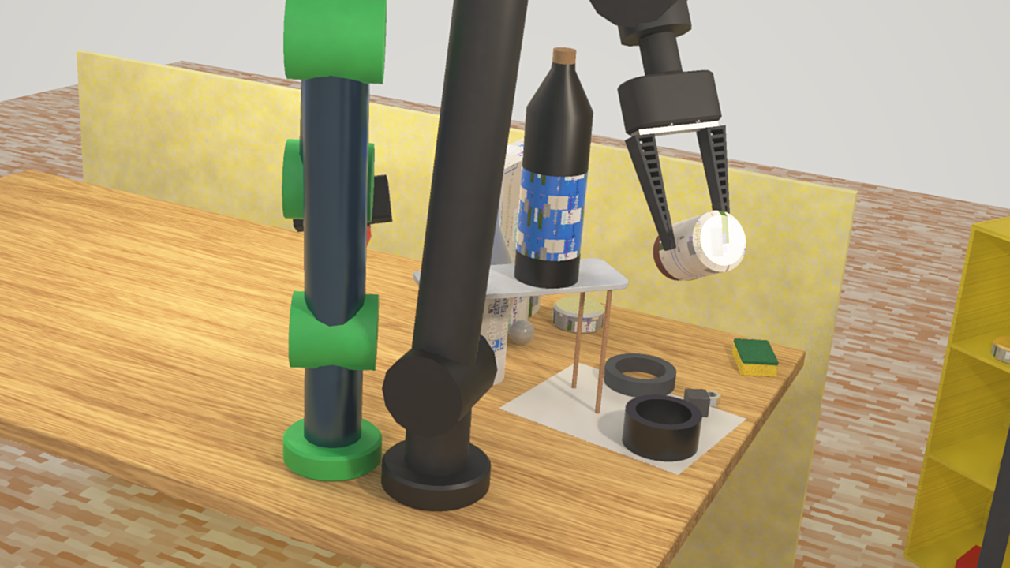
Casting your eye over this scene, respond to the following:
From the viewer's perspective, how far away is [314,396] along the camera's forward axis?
156.7cm

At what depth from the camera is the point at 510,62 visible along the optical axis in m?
1.361

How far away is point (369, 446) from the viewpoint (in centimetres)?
159.5

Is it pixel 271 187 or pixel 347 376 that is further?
pixel 271 187

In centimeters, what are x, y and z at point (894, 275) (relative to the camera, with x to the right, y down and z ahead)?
(149.6, -3.2, 488.4)

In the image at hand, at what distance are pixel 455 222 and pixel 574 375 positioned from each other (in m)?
0.516

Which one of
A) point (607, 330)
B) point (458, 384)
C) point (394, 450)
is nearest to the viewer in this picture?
point (458, 384)

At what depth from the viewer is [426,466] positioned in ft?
5.042

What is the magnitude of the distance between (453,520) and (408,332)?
1.842 feet

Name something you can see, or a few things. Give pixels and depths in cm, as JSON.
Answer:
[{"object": "bottle", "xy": [554, 177], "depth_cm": 163.8}, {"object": "ball", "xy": [521, 332], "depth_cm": 198.9}]

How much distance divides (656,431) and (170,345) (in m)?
0.755

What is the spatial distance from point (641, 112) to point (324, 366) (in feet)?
1.654

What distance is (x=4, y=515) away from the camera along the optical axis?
2926 millimetres

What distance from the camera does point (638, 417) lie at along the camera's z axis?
1.690 m

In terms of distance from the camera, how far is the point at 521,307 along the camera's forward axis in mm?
2072

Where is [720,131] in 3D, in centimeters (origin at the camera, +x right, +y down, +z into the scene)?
(23.6, -16.7, 138.9)

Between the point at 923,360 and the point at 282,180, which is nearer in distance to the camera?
the point at 282,180

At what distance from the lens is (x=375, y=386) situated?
6.023 feet
